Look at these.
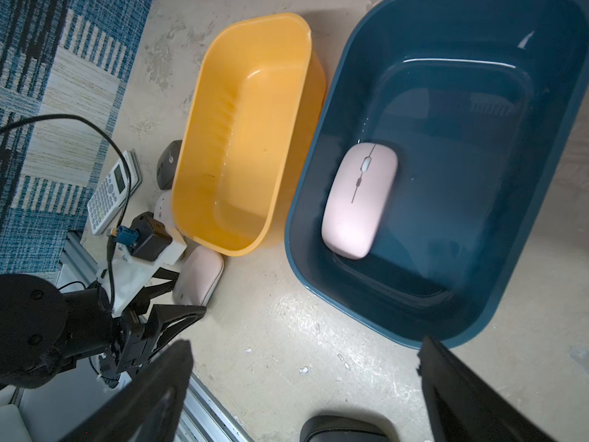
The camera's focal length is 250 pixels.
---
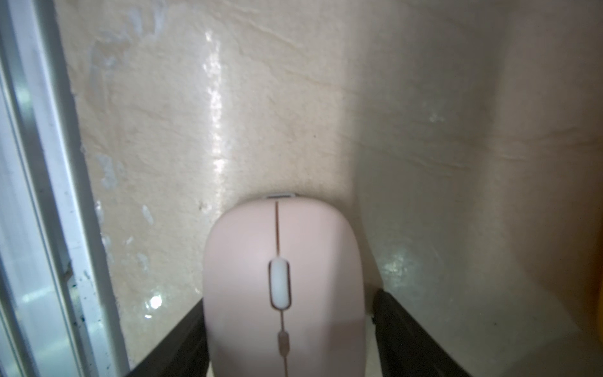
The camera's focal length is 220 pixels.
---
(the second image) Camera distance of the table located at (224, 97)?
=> Roughly 77 mm
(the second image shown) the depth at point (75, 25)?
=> Roughly 70 mm
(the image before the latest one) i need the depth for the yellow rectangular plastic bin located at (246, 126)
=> Roughly 356 mm
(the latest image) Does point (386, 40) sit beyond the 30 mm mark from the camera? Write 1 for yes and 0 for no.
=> 1
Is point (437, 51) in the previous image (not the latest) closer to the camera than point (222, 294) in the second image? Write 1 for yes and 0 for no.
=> 0
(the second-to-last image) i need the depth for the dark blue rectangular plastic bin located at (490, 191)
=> Roughly 206 mm
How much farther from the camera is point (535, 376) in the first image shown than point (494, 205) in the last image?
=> 94 mm
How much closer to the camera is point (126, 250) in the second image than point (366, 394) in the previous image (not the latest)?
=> 154 mm
